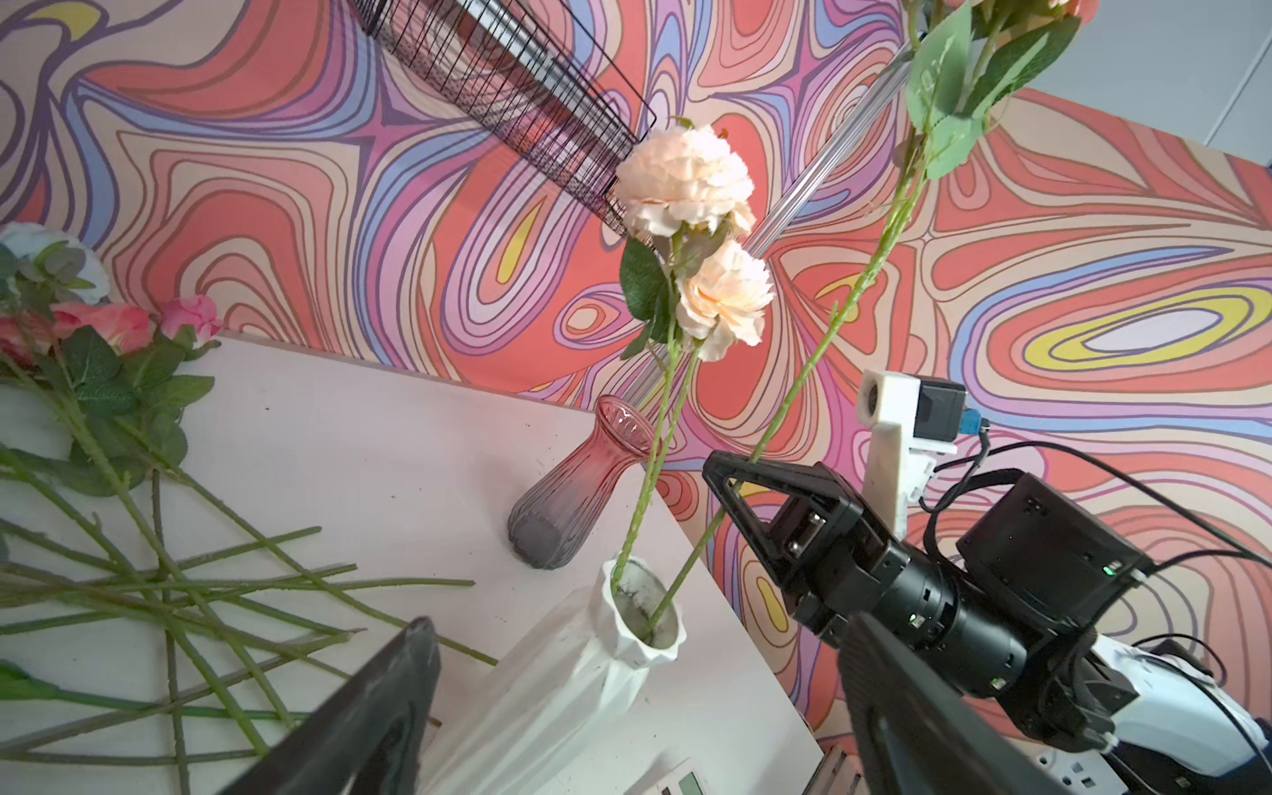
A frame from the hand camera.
Could you estimate the x, y, z coordinates of the white vase relative to the camera? I'd like them in inches, and the axes are x right, y down, z forward. -> (-1.9, 6.7, 10.7)
Determine the 3D coordinates of the pink flower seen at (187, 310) in the camera frame, defined as x right, y down, z forward, and express them in inches. -> (-18.2, -3.0, 17.8)
What translation vector, in inches, points from the camera to the tall cream rose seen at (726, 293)? Axes: x right, y down, z forward. -> (1.9, -2.0, 9.8)
